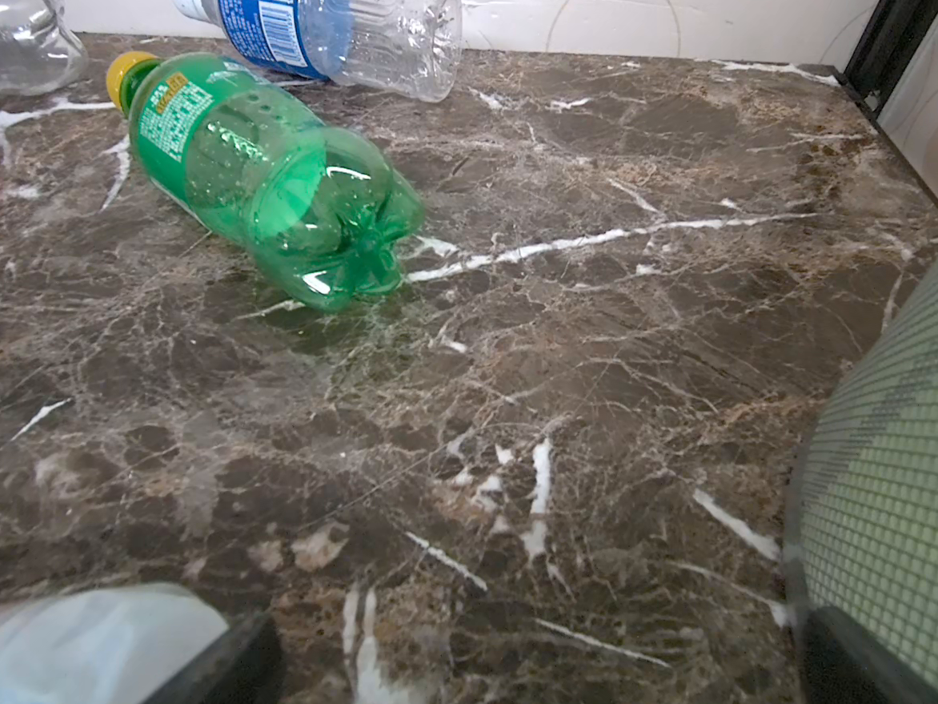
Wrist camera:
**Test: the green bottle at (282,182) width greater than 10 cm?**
No

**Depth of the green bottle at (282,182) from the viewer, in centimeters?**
18.3 cm

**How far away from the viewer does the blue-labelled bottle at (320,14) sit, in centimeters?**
28.2 cm

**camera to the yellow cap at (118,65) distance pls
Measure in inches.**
9.4 in

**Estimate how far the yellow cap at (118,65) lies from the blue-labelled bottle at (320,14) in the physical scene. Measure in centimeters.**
9.6 cm

